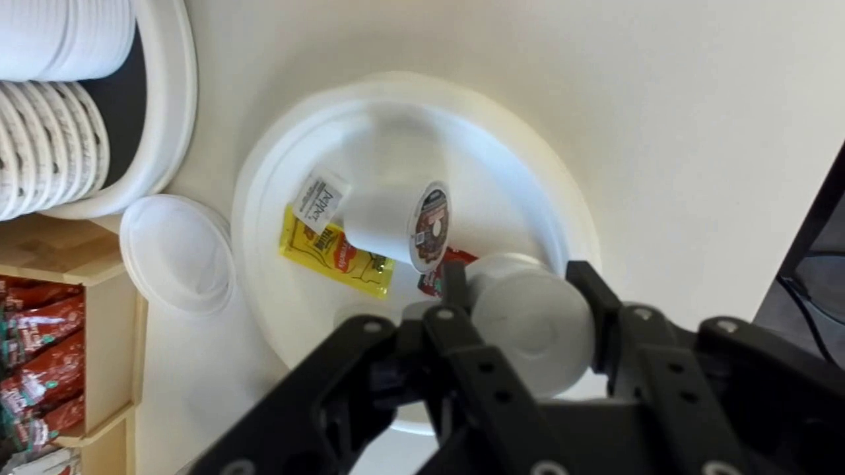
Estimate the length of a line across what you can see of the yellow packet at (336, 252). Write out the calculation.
Actual size: about 7.7 cm
Endpoints: (282, 229), (391, 276)
Apparent size = sqrt((391 - 282)^2 + (276 - 229)^2) = 119 px
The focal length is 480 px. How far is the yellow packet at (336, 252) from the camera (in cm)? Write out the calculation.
Depth = focal length * actual size / apparent size = 480 * 7.7 / 119 = 31.1 cm
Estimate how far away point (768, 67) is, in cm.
21.1
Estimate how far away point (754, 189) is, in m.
0.228
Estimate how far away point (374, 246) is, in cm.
26.5
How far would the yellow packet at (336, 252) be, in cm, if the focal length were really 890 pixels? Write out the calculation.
Depth = focal length * actual size / apparent size = 890 * 7.7 / 119 = 57.6 cm
